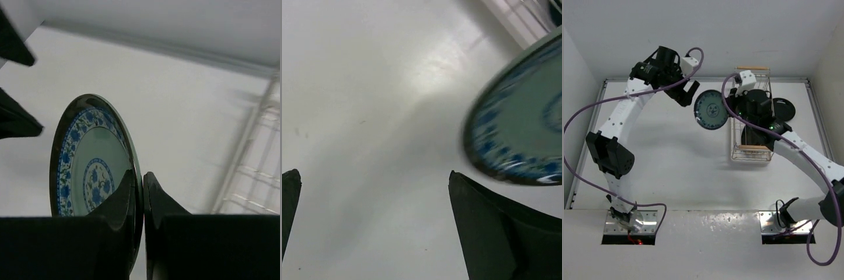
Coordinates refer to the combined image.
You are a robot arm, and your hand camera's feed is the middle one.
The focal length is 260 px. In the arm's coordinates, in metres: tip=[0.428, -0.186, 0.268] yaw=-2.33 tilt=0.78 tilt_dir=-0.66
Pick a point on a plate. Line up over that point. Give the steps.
Plate: pixel (547, 125)
Spot straight below the gripper: (395, 140)
Offset right in the image: about 0.105 m
Offset up in the image: about 0.029 m
Image right, in the arm's axes = (cos(yaw), sin(yaw)) = (cos(-2.33), sin(-2.33)) = (-0.688, -0.725)
Image up, in the arm's axes = (-sin(yaw), cos(yaw)) = (0.725, -0.688)
Move = offset right * image right + offset up * image up = 0.105 * (-0.688, -0.725) + 0.029 * (0.725, -0.688) = (-0.051, -0.096) m
Goal = tip + move = (0.428, -0.186) + (-0.051, -0.096) = (0.377, -0.282) m
Length of the move = sqrt((-0.051)^2 + (-0.096)^2) = 0.109 m
Lined up before moving (within 0.02 m)? 0.109 >= 0.02, so no
